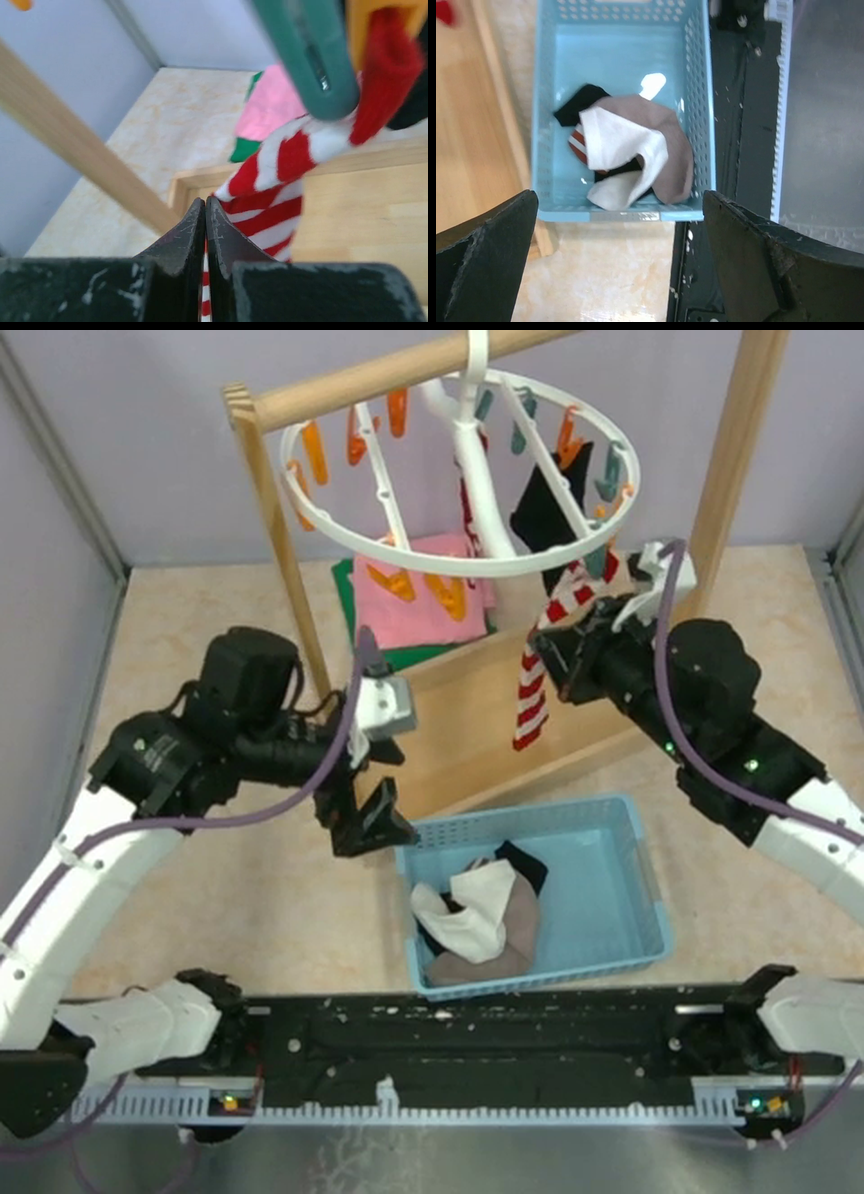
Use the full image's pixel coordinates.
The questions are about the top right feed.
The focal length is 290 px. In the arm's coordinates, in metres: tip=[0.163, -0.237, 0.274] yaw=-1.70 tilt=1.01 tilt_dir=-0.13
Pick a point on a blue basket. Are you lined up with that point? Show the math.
Blue basket: pixel (545, 134)
Where the gripper would land if lowered straight down: (617, 201)
Gap right in the picture ~ -0.091 m
Gap up in the picture ~ 0.082 m
Picture right, in the arm's axes = (cos(yaw), sin(yaw)) = (cos(-1.70), sin(-1.70)) = (-0.129, -0.992)
Picture up, in the arm's axes = (-sin(yaw), cos(yaw)) = (0.992, -0.129)
Move = gap right * picture right + gap up * picture up = -0.091 * (-0.129, -0.992) + 0.082 * (0.992, -0.129) = (0.093, 0.080) m
Goal = tip + move = (0.163, -0.237) + (0.093, 0.080) = (0.256, -0.157) m
Distance to move = sqrt(0.093**2 + 0.080**2) = 0.123 m
Lined up (within 0.02 m)? 0.123 >= 0.02, so no
